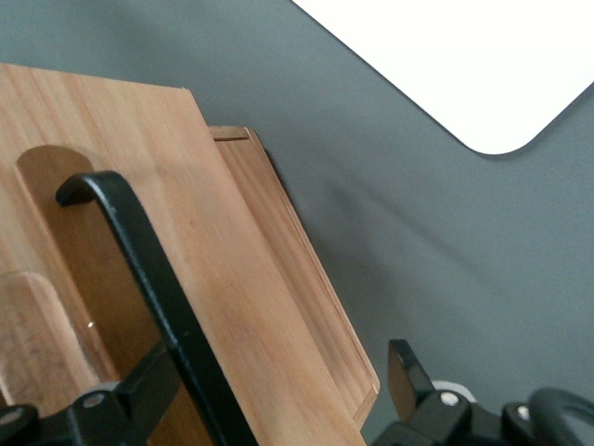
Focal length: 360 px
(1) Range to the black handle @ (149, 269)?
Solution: The black handle @ (149, 269) has a depth from the camera of 4.9 inches.
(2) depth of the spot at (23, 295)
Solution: The spot at (23, 295) lies at roughly 5.4 inches from the camera.
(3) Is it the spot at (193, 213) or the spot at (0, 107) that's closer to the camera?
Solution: Looking at the spot at (193, 213) and the spot at (0, 107), the camera sits closer to the spot at (0, 107).
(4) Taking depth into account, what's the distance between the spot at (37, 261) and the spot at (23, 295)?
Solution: The real-world distance between the spot at (37, 261) and the spot at (23, 295) is approximately 0.5 inches.
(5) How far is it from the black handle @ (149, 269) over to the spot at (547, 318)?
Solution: A string stretched from the black handle @ (149, 269) to the spot at (547, 318) would measure 13.0 inches.
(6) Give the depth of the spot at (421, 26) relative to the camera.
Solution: The depth at the spot at (421, 26) is 12.0 inches.
